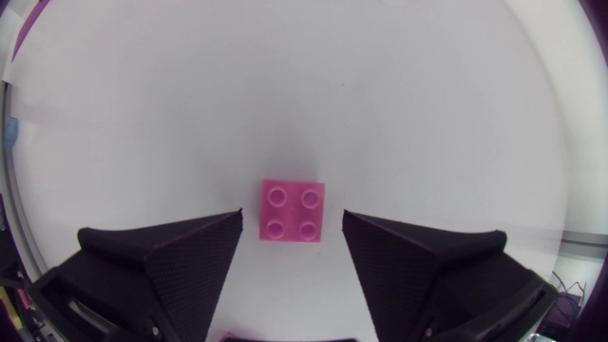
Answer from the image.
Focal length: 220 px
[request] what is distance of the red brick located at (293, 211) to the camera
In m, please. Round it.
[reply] The red brick located at (293, 211) sits about 0.10 metres away.
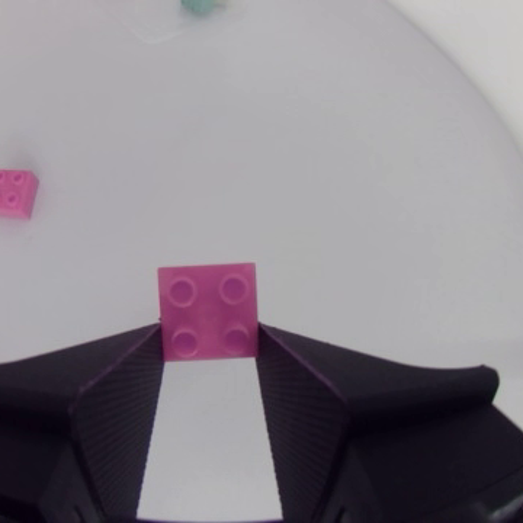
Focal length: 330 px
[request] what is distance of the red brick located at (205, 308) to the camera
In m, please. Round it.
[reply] The red brick located at (205, 308) sits about 0.10 metres away.
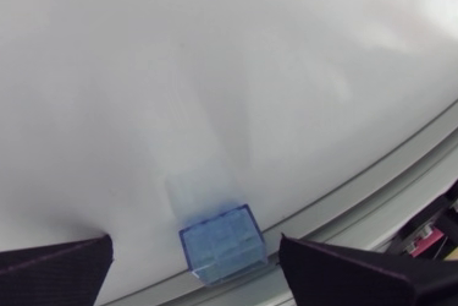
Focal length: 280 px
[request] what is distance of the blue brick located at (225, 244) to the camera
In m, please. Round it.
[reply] The blue brick located at (225, 244) sits about 0.11 metres away.
